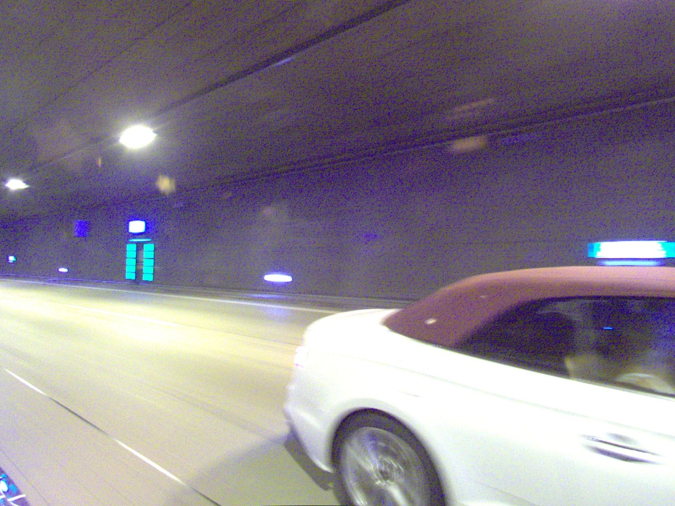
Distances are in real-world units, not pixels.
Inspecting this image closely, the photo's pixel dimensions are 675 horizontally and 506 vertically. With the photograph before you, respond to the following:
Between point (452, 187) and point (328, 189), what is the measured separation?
4094 mm

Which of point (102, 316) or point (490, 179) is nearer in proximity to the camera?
point (490, 179)

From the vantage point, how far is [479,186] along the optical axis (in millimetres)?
10439

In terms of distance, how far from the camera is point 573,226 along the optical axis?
9100 millimetres

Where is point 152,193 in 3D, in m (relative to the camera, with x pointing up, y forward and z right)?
(2.67, 19.14, -8.62)

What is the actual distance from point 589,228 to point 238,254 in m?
11.4

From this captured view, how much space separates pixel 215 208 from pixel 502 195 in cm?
1130

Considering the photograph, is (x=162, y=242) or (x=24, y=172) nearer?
(x=24, y=172)

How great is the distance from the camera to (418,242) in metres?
11.4

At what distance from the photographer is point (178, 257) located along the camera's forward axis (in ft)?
60.7

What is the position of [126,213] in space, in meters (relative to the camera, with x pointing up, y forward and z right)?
(2.02, 21.73, -11.19)

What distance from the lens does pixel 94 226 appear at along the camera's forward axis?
24.2 metres

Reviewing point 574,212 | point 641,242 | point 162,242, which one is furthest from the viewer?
point 162,242

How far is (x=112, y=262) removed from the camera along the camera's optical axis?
2256cm

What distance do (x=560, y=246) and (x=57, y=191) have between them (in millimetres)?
21303

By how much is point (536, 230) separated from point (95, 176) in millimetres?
15950

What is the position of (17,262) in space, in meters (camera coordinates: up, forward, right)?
(-0.73, 32.05, -25.33)

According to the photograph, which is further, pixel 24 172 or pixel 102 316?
pixel 24 172

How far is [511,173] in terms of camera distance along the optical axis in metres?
9.99

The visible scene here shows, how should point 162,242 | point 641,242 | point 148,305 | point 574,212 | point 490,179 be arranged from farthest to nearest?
1. point 162,242
2. point 148,305
3. point 490,179
4. point 574,212
5. point 641,242

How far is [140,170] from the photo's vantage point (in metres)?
15.3

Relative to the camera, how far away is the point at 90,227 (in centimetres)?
2450

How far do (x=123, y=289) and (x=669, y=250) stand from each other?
20933mm
